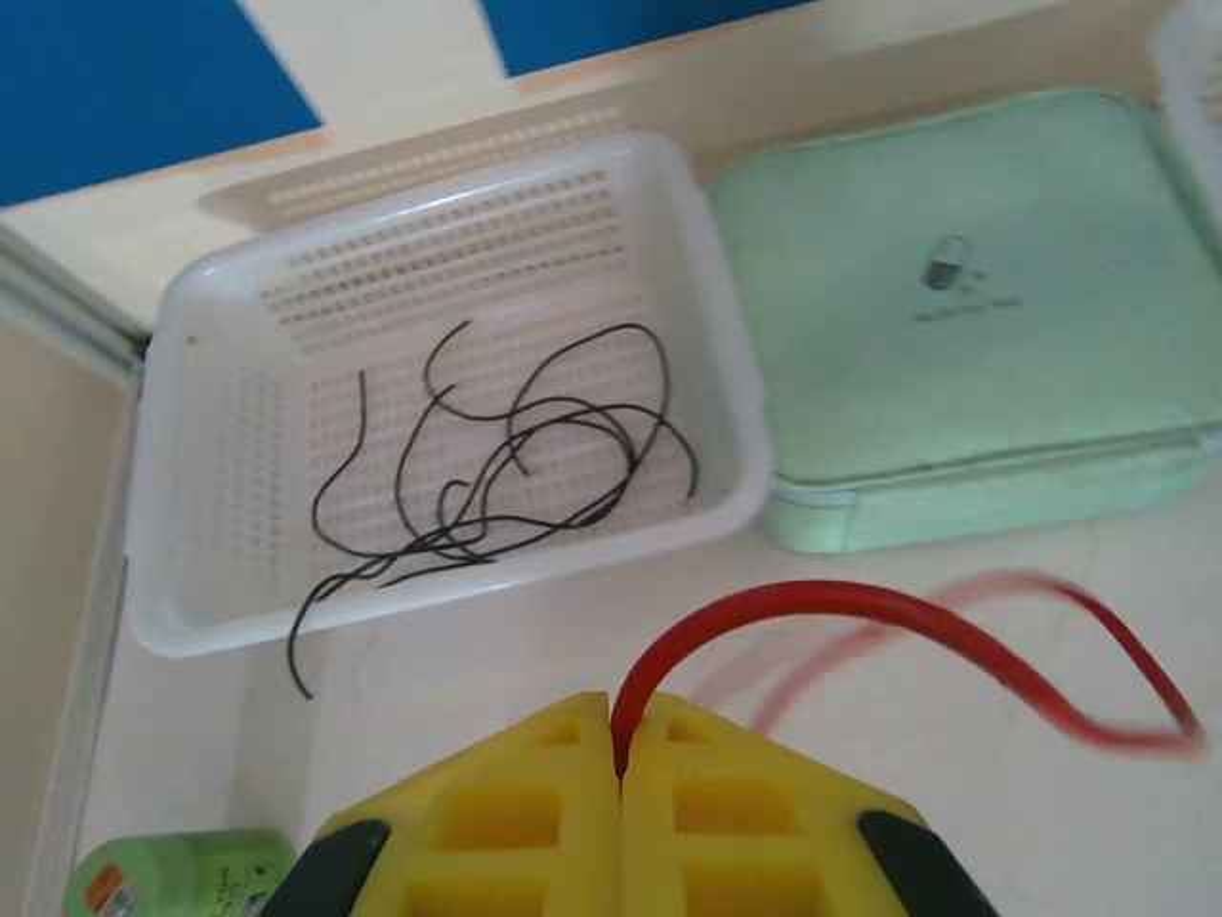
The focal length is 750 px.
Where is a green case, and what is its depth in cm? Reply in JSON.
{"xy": [982, 287], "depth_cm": 38.8}
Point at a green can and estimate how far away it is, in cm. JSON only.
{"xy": [214, 874], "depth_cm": 36.7}
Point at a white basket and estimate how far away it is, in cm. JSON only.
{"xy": [566, 243], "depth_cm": 50.9}
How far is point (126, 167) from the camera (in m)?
0.497
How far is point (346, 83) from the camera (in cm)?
45.8
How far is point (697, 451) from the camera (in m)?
0.465
